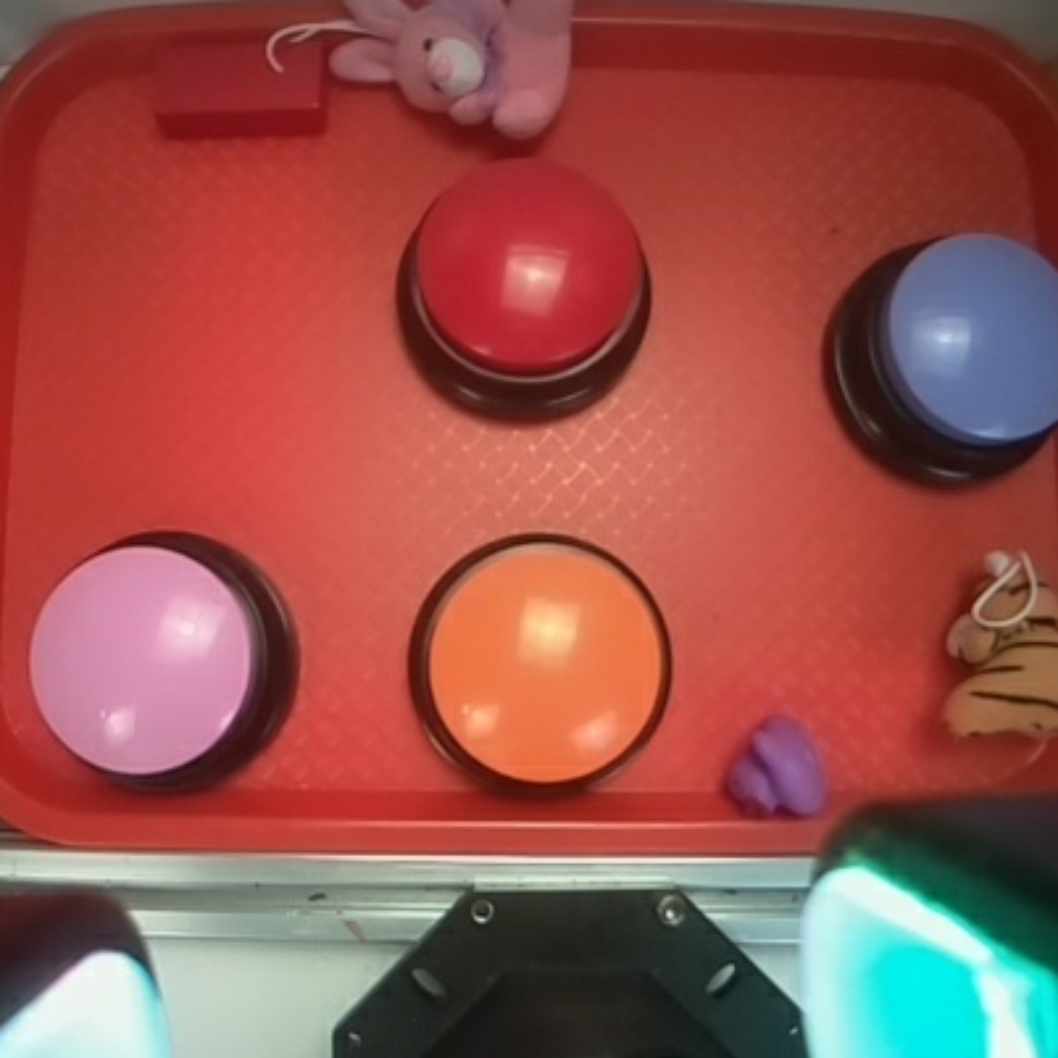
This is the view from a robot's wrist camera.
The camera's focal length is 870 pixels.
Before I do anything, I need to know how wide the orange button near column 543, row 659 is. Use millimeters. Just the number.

78

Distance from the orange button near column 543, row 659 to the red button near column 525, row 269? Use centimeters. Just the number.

12.1

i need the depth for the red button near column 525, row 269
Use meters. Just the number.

0.269

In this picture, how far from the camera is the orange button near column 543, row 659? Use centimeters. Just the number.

25.9

